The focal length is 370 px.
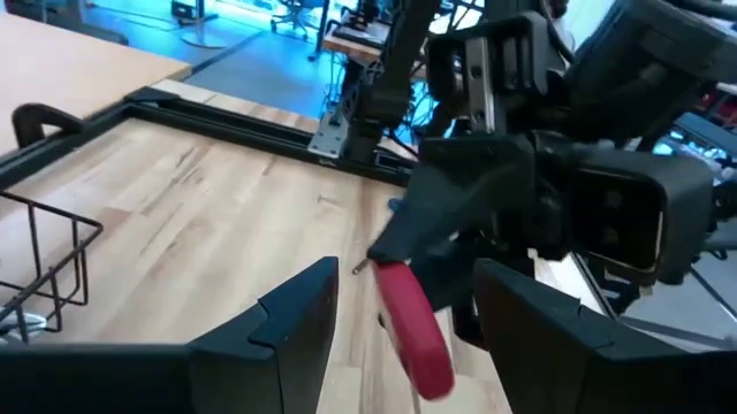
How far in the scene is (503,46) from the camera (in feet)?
0.55

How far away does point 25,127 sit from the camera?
0.48m

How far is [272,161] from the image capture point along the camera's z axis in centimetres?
58.9

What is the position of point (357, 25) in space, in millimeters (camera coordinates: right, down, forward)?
(-88, -1102, 2212)

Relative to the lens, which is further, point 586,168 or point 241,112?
point 241,112

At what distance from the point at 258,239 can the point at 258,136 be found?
23.5 cm

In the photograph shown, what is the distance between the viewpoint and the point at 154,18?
11.734 feet

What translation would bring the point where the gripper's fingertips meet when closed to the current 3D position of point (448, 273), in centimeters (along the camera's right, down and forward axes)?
(2.6, 1.1, 6.8)

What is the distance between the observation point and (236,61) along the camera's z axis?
3275 mm

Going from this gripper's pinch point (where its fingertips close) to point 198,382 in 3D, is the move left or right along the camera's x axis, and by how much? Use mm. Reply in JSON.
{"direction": "left", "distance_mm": 28}

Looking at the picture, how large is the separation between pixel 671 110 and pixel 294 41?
185.41 inches

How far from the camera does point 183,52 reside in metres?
3.10

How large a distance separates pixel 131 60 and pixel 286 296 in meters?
0.96

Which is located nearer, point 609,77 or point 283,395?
point 283,395

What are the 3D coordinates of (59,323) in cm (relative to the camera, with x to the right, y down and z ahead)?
(-24.9, 9.0, 29.3)

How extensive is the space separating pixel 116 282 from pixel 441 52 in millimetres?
348

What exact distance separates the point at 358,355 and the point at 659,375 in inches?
12.88

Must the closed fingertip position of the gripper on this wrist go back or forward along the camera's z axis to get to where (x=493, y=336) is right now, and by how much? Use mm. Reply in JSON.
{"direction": "back", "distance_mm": 18}

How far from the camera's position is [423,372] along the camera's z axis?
0.349ft

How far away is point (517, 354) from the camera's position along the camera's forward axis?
7.9 cm

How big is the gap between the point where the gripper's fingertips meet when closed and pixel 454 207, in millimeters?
54

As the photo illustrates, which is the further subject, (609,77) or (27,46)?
(27,46)

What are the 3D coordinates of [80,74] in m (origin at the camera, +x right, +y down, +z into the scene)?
(-0.546, -0.255, 0.688)

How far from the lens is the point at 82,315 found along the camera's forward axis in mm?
311

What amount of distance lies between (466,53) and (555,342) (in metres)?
0.15

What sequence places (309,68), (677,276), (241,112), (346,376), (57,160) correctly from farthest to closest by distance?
(309,68) → (241,112) → (57,160) → (346,376) → (677,276)

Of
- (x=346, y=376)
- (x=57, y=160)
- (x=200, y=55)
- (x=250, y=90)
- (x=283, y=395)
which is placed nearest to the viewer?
(x=283, y=395)
